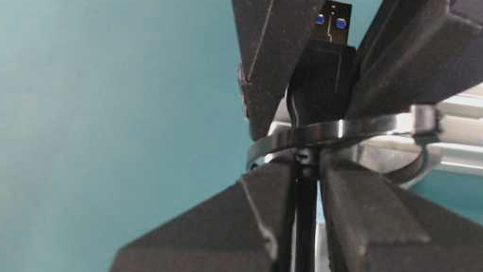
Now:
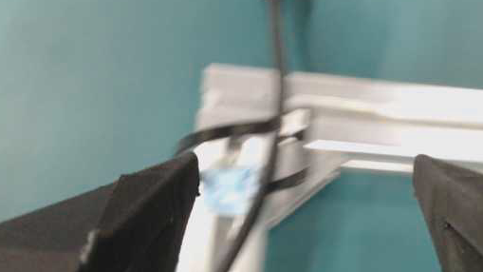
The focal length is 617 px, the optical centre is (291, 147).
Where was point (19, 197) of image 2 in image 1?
[43, 177]
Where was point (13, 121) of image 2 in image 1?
[37, 86]
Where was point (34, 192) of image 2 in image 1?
[61, 172]
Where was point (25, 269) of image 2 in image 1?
on the gripper
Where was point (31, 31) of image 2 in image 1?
out of view
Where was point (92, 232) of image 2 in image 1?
on the gripper
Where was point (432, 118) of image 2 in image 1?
out of view
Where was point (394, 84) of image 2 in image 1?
out of view
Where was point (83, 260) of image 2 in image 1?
on the gripper
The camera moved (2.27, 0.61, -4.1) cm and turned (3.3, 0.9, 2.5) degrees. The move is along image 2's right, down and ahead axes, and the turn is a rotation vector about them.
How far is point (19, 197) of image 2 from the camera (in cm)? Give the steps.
Same point in image 1: (43, 177)
Lens distortion: small
Corrected for the turn = (43, 177) rotated by (-3.3, -0.9, -2.5) degrees = (33, 224)
Parallax in y = 224 − 197 = 27 px
Pixels from centre = 224 − 147 = 77 px
Depth = (focal length × move down − pixels from centre × move ahead) ÷ parallax = (617 × 0.61 − 77 × (-4.1)) ÷ 27 = (376.37 − (-315.7)) ÷ 27 = 692.07 ÷ 27 = 25.6 cm
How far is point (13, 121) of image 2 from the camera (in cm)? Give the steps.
Same point in image 1: (37, 86)
Lens distortion: small
Corrected for the turn = (37, 86) rotated by (-3.3, -0.9, -2.5) degrees = (25, 133)
Parallax in x = 25 − 13 = 12 px
Pixels from centre = 25 − 291 = -266 px
Depth = (focal length × move right − pixels from centre × move ahead) ÷ parallax = (617 × 2.27 − (-266) × (-4.1)) ÷ 12 = (1400.59 − 1090.6) ÷ 12 = 309.99 ÷ 12 = 25.8 cm
